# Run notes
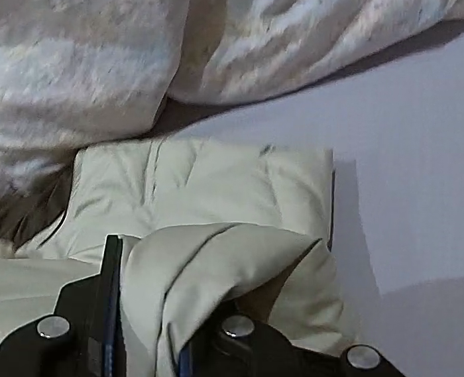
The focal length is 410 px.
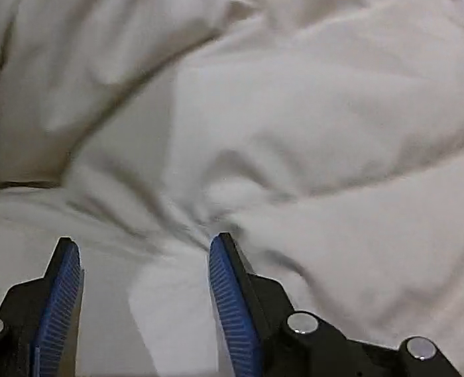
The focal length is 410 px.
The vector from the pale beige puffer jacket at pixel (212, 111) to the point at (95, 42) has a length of 4.8 centimeters.
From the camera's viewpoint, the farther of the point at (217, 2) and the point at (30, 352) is the point at (217, 2).
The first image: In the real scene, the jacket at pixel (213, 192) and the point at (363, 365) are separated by 25.0 centimeters, point to point.
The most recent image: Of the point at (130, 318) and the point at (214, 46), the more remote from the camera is the point at (214, 46).
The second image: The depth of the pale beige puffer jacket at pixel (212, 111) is 13.4 centimeters.
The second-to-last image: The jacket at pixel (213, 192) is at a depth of 31.9 centimeters.
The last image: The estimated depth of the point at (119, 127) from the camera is 13.7 centimeters.
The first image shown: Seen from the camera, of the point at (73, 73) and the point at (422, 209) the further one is the point at (73, 73).
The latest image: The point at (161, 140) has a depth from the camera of 13.5 centimeters.
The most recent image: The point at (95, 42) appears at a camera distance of 12.9 centimeters.
